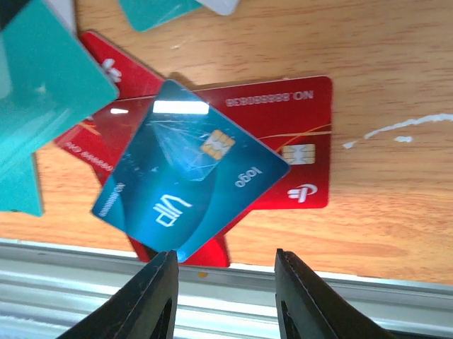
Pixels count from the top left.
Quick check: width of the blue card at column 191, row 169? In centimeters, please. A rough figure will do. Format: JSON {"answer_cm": 5}
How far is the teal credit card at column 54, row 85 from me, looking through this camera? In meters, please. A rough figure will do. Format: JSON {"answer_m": 0.10}
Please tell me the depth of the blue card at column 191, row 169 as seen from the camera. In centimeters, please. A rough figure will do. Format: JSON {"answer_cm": 11}
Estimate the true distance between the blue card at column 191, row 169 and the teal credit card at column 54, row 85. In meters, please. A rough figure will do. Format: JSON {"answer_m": 0.06}
